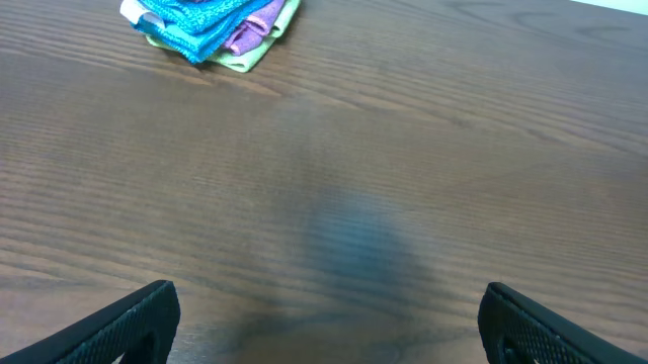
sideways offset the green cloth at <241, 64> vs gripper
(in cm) My estimate is 7.7 centimetres left.
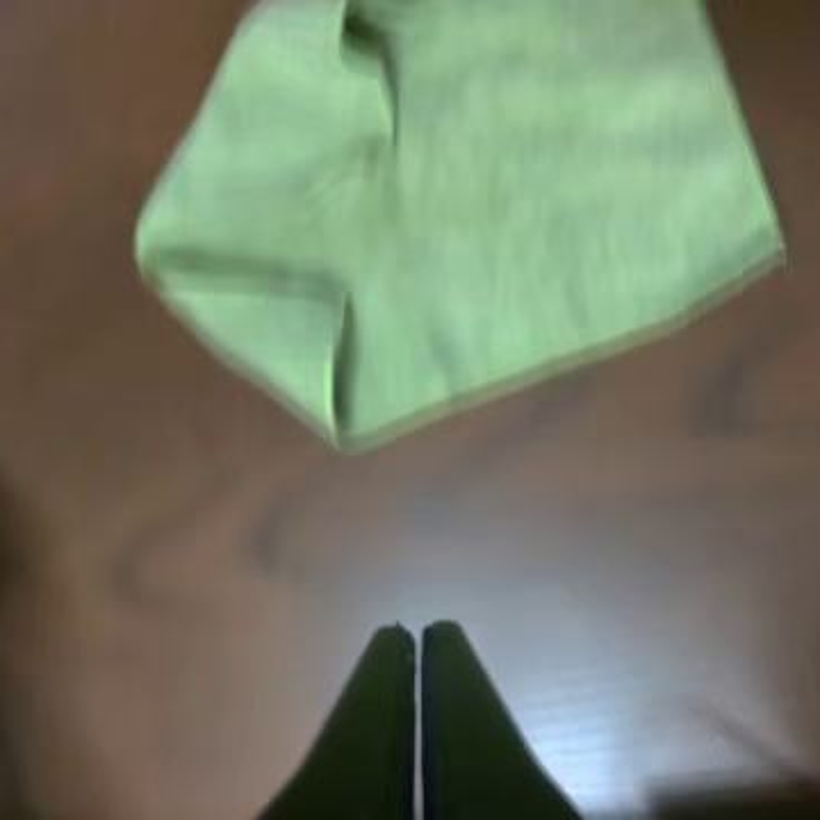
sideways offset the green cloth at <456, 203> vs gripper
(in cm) My estimate is 2.1 centimetres right.
